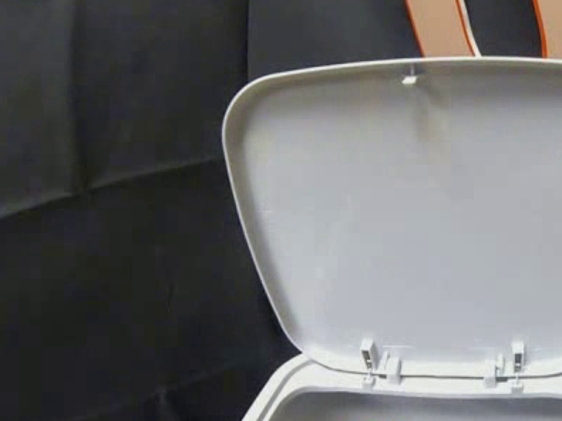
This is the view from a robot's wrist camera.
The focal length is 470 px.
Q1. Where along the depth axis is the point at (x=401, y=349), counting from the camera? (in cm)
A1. 24.8

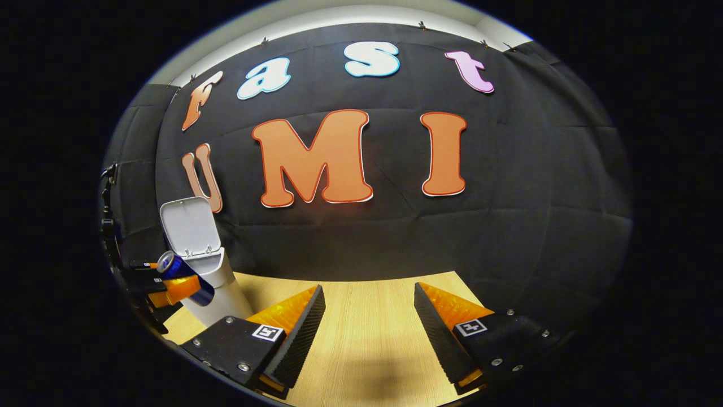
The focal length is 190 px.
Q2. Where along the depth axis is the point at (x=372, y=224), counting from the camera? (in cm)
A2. 56.0

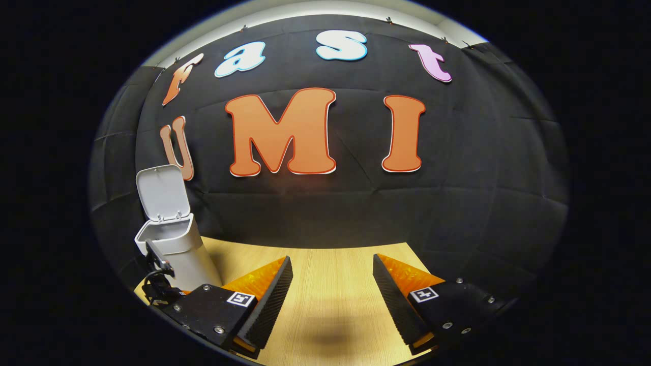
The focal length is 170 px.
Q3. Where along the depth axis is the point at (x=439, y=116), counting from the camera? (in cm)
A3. 45.7

